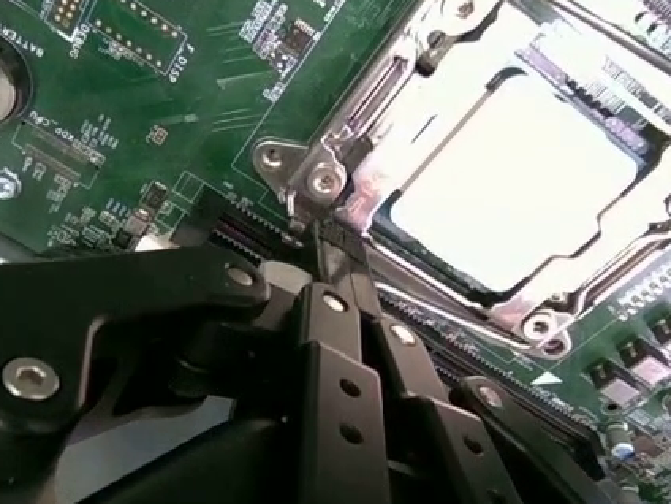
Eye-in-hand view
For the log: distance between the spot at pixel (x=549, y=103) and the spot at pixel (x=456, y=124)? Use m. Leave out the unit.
0.019
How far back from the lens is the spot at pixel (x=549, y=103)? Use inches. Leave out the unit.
5.3
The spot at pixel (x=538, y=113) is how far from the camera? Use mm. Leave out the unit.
136
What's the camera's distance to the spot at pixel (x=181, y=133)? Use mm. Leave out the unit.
149
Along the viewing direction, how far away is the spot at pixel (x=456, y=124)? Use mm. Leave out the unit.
139
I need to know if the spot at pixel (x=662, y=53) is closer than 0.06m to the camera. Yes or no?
no
